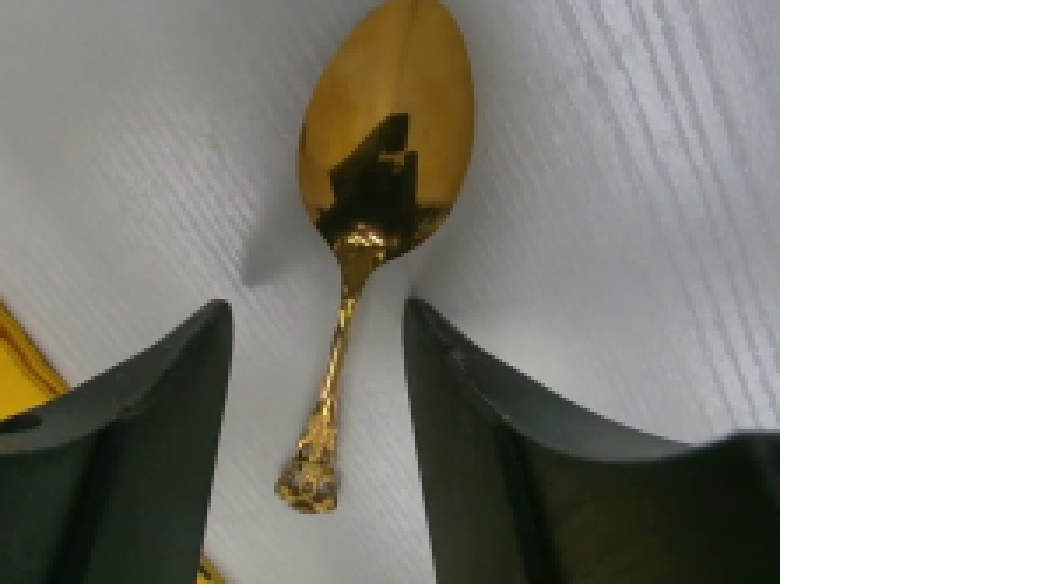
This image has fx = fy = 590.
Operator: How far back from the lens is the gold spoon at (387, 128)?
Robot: 5 inches
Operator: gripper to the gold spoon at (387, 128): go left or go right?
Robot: Right
